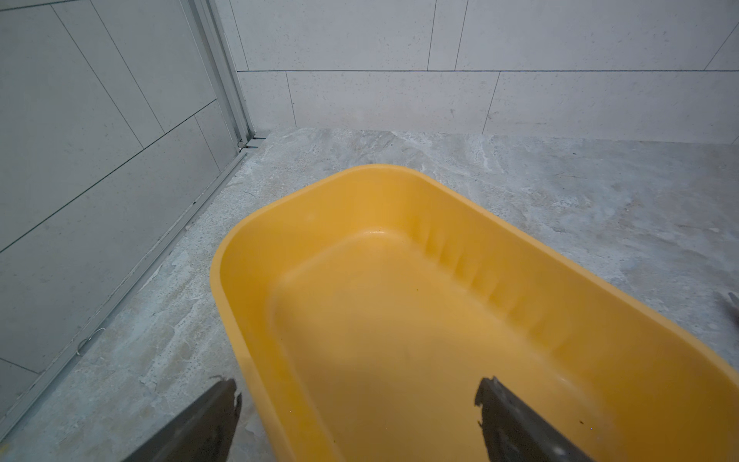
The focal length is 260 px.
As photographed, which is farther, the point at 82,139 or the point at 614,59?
the point at 614,59

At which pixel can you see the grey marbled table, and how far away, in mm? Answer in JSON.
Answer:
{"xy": [560, 191], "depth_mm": 276}

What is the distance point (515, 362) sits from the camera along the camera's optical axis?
165 mm

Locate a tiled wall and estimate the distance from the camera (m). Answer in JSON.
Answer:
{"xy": [520, 101], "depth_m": 0.361}

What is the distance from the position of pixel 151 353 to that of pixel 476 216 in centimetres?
24.3

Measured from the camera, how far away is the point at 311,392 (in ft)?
0.525

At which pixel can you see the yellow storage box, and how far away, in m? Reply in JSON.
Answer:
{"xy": [439, 208], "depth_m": 0.198}

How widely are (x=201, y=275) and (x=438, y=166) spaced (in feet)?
0.910

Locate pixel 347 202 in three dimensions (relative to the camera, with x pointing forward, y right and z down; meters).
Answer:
(0.220, -0.011, -0.031)

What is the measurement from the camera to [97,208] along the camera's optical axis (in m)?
0.260

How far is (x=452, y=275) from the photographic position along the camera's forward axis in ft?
0.675

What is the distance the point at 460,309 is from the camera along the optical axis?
191 millimetres

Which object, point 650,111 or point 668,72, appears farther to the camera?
point 650,111

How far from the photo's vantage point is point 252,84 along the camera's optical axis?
16.45 inches

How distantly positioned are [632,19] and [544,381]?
0.399m

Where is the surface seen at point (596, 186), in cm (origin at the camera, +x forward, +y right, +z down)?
(28.0, 25.8, -5.6)

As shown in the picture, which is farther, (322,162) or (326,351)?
(322,162)

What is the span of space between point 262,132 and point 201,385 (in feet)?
1.304

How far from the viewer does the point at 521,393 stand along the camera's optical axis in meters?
0.153

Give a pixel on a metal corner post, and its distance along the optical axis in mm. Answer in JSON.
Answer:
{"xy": [224, 79], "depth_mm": 404}

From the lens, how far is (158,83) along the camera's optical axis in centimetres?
31.6
